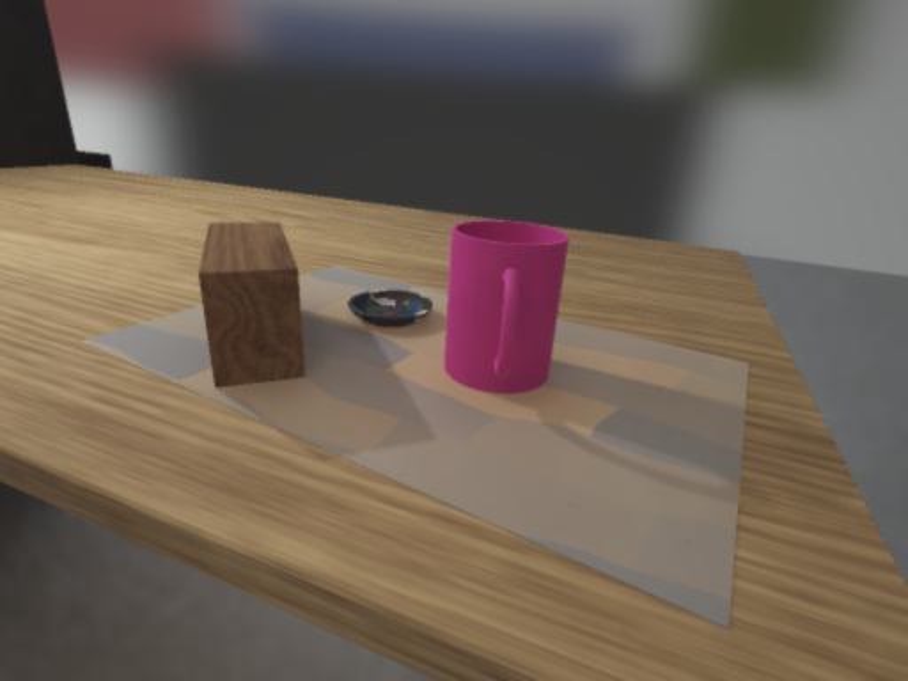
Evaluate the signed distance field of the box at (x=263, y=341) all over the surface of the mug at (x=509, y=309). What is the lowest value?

Approximately 10.7cm.

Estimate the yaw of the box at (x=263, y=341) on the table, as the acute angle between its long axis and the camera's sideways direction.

Approximately 69°.

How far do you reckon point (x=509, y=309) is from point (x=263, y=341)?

Approximately 17.5cm.

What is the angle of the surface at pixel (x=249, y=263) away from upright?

Approximately 89°.

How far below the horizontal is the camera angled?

Approximately 23°.

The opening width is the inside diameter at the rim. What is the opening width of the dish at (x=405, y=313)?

Approximately 7.4cm.

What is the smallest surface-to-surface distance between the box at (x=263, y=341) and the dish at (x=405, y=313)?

Approximately 5.3cm.

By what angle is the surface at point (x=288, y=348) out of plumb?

Approximately 0°.

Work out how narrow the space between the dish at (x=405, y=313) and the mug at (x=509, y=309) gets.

Approximately 5.7cm.

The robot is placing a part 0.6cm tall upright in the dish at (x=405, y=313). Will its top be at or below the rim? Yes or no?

Yes.

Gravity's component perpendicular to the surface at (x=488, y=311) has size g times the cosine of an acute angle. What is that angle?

Approximately 90°.

